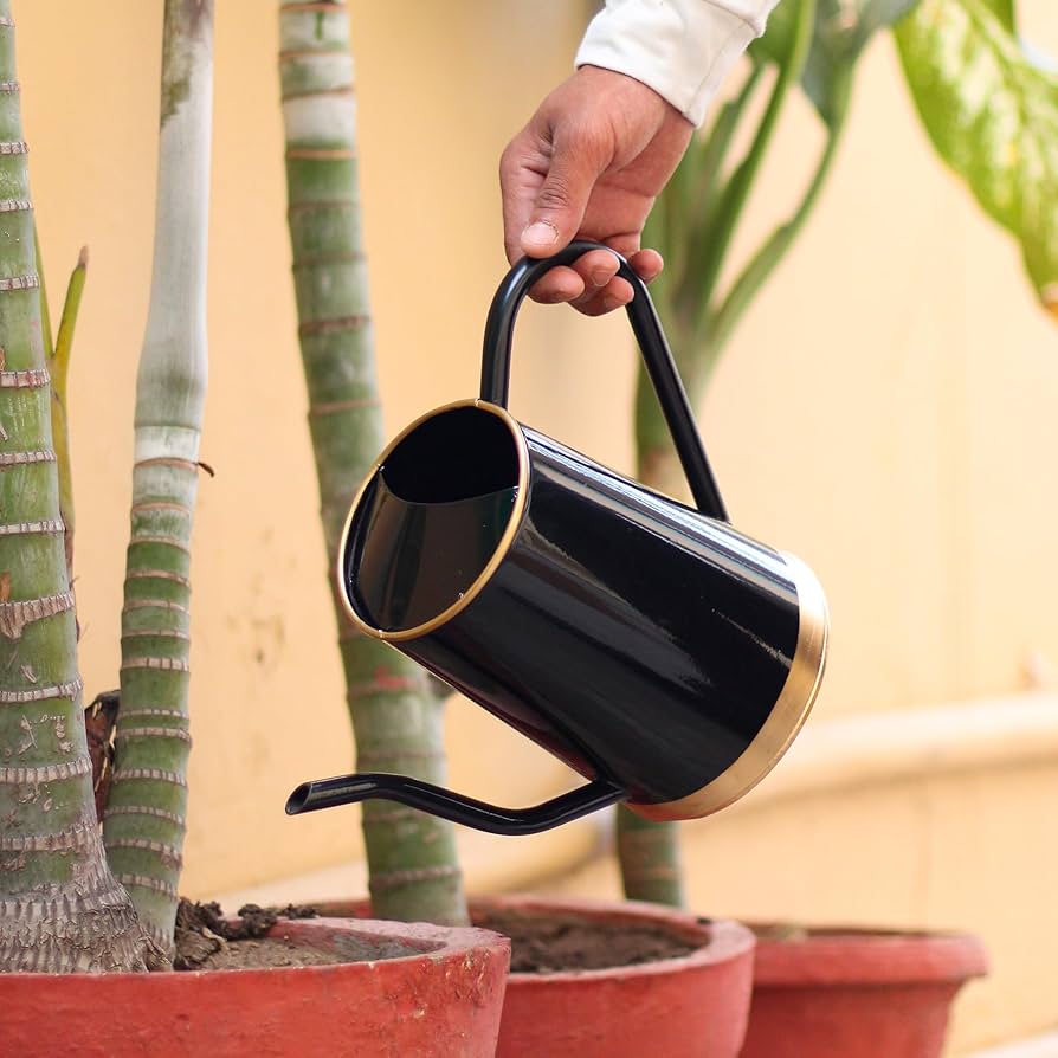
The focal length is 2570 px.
<question>Along the viewing direction, how far away is the black watering can? No need to be exact.</question>
<answer>approx. 106 cm</answer>
<question>Need depth of pixel (624, 569) from the camera. No need to be exact.</question>
<answer>approx. 107 cm</answer>
<question>Need depth of pixel (565, 276) from the camera. No need to be exact.</question>
<answer>approx. 116 cm</answer>
<question>Need depth of pixel (26, 418) from the camera. No need to be exact.</question>
<answer>approx. 110 cm</answer>
<question>How far away does pixel (424, 736) sit from the point where this was shot? No need to be exact.</question>
<answer>approx. 137 cm</answer>
